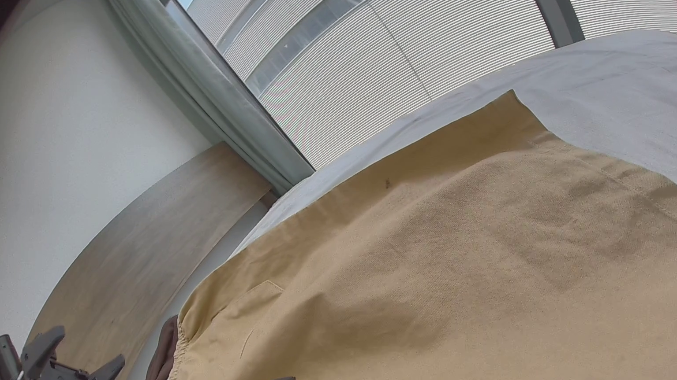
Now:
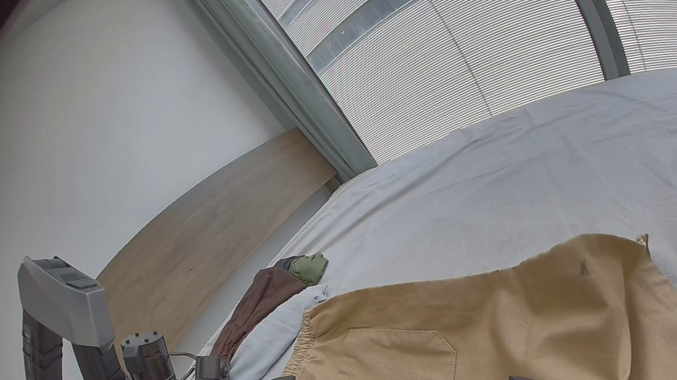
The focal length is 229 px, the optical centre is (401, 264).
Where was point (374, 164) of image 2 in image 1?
[312, 172]
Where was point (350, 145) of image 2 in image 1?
[283, 154]
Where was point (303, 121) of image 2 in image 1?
[229, 134]
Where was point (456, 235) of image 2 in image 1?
hidden
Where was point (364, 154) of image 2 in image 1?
[301, 163]
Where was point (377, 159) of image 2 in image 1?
[315, 166]
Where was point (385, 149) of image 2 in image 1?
[324, 155]
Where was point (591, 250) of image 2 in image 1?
moved
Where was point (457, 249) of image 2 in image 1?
hidden
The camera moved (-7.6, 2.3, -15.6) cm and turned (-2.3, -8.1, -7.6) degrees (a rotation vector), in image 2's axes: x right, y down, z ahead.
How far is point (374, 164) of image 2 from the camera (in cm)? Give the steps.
In image 1: (312, 172)
Lens distortion: too large to triangulate
Estimated depth: about 129.6 cm
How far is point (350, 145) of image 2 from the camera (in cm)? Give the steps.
In image 1: (283, 154)
Lens distortion: too large to triangulate
Estimated depth: about 121.0 cm
